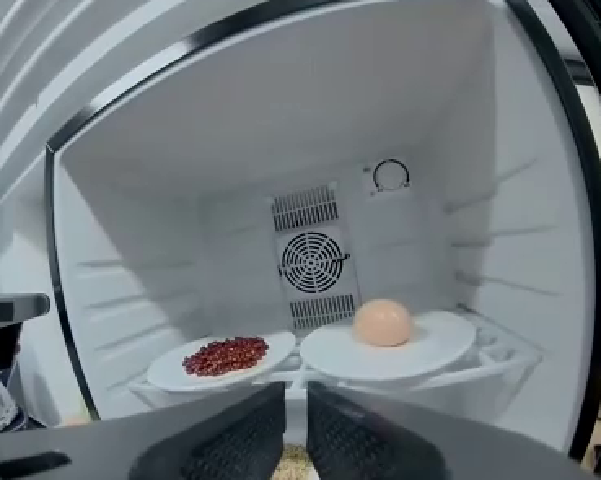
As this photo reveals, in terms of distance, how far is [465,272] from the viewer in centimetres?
23.5

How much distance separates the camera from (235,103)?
0.595 ft

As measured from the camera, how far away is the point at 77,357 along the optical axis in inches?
6.43

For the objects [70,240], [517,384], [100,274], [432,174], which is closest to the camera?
[517,384]

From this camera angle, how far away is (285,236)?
0.335 meters

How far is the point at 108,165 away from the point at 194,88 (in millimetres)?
133

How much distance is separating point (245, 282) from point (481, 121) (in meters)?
0.329

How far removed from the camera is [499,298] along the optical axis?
0.174 metres

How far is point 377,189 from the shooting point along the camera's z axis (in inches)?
12.27

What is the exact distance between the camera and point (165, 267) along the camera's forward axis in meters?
0.292

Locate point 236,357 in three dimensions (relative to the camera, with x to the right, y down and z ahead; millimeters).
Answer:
(-61, 112, 217)

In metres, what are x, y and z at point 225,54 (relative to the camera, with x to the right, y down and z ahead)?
(-0.047, -0.119, 0.135)

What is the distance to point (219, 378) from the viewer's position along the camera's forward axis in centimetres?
18.1

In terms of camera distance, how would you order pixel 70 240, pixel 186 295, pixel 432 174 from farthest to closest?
pixel 186 295 → pixel 432 174 → pixel 70 240

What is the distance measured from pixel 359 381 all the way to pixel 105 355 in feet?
0.751

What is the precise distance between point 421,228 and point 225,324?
1.017 ft

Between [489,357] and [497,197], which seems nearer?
[489,357]

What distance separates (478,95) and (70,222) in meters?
0.358

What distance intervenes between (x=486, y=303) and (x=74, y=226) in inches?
15.50

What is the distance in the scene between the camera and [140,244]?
259 mm

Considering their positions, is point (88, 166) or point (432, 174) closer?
point (88, 166)

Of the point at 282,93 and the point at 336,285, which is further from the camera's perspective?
the point at 336,285

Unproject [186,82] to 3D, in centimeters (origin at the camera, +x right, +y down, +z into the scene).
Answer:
(-7.8, -11.1, 14.8)
